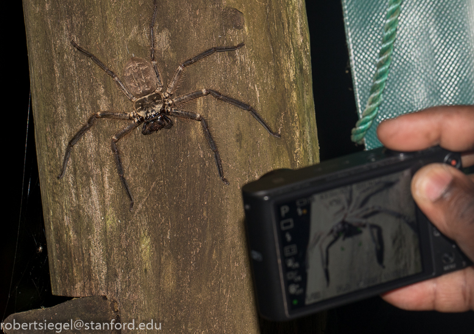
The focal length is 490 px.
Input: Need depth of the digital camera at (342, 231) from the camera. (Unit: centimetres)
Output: Around 20.1 cm
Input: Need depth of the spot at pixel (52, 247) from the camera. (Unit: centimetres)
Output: Around 25.5 cm
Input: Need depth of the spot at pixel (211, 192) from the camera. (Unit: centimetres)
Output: Around 23.9 cm
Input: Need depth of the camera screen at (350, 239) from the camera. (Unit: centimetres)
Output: Around 20.2 cm
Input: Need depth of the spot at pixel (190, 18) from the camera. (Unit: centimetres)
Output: Around 24.0 cm
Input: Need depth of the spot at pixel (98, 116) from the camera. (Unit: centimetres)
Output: Around 24.7 cm
